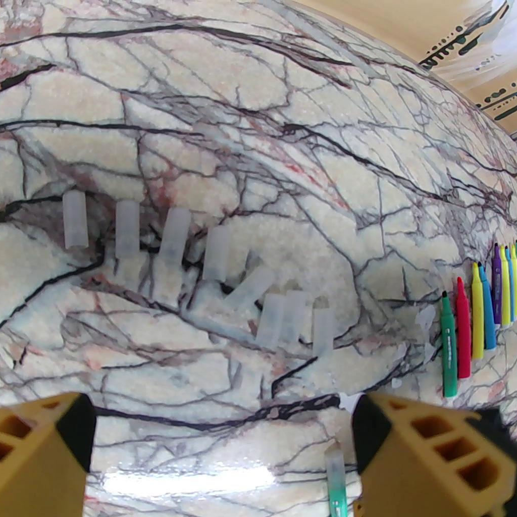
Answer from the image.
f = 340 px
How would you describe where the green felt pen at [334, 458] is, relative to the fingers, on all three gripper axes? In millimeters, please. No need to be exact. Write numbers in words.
Right by ninety-seven millimetres / down by one hundred seventy-three millimetres / forward by fifty-five millimetres
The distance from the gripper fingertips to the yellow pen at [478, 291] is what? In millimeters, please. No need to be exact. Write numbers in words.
Three hundred eighty-one millimetres
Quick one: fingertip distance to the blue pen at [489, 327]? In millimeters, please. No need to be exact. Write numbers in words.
Four hundred twelve millimetres
